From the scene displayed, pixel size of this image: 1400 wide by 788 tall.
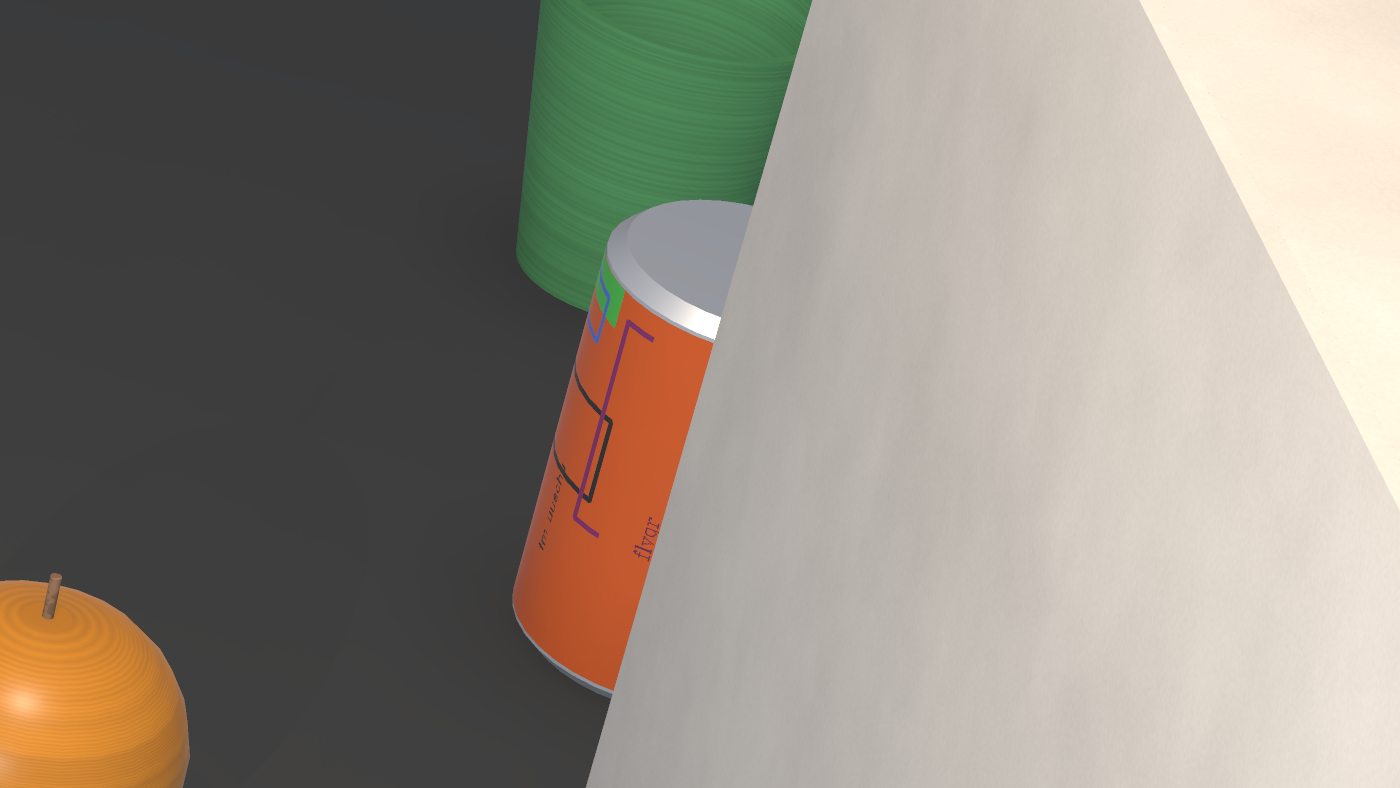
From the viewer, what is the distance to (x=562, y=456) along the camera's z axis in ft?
3.473

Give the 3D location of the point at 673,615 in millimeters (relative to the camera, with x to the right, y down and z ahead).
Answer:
(-6, 48, 934)

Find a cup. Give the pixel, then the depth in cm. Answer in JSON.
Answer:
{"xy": [644, 119], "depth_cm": 120.6}

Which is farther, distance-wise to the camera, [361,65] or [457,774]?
[361,65]

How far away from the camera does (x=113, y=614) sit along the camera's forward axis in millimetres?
928

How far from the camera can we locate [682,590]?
0.930m

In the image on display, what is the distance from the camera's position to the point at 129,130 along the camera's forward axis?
127.3 centimetres

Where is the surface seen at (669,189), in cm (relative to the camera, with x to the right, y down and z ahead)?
(-0.9, -5.8, 121.9)

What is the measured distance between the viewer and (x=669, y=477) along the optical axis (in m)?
1.034

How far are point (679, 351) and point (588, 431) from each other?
0.128 feet

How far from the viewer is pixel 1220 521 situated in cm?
62.1

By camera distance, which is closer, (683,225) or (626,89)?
(683,225)

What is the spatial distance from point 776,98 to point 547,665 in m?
0.212

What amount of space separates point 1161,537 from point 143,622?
1.483ft

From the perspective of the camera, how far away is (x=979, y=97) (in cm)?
77.0

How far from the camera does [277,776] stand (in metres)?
1.003

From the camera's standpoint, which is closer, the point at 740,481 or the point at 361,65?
the point at 740,481

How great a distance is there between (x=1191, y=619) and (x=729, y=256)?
431mm
